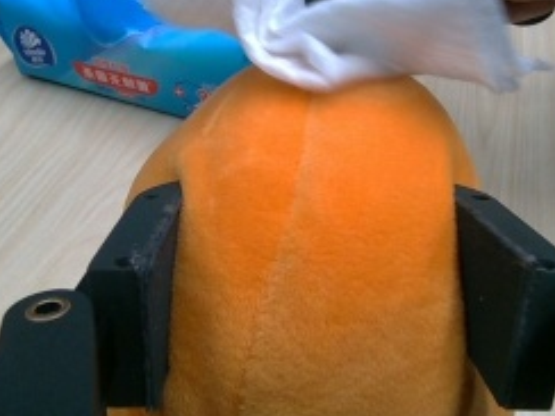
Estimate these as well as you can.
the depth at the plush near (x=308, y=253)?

3.2 inches

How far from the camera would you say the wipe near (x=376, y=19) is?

4.4 inches

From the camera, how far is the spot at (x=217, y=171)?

3.5 inches

